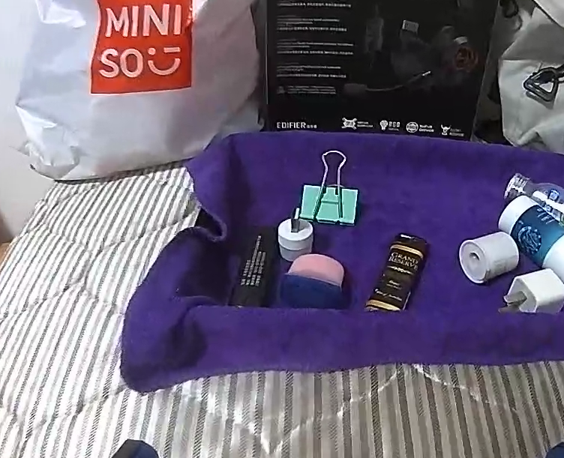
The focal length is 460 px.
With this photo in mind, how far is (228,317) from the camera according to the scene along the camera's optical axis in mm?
237

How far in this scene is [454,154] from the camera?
0.38 m

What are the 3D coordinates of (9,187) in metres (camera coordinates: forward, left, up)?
(0.620, 0.420, 0.082)

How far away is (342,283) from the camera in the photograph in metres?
0.28

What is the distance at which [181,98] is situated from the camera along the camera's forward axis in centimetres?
37.0

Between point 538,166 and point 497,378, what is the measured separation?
0.746 ft

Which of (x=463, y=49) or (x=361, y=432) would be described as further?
(x=463, y=49)

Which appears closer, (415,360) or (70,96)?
(415,360)

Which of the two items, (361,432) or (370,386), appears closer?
(361,432)

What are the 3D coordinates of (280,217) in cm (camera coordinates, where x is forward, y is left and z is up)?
(35.1, 0.2, 0.9)

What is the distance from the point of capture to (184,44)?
337 millimetres

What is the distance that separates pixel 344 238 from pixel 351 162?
88mm

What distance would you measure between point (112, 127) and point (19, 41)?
0.28m

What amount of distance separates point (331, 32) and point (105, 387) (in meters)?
0.34

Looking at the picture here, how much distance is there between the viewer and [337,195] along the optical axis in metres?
0.34

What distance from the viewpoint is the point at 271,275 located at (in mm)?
294

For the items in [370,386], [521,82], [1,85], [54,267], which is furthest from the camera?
[1,85]

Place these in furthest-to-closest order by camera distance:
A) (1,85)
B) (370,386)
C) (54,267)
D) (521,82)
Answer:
(1,85) > (521,82) > (54,267) > (370,386)

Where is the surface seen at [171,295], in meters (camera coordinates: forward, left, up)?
(0.244, 0.061, -0.035)

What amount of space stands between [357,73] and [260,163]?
128 mm

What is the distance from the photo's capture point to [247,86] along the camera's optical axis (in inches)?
16.61

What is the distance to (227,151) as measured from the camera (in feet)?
1.24

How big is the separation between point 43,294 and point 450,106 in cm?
39.7
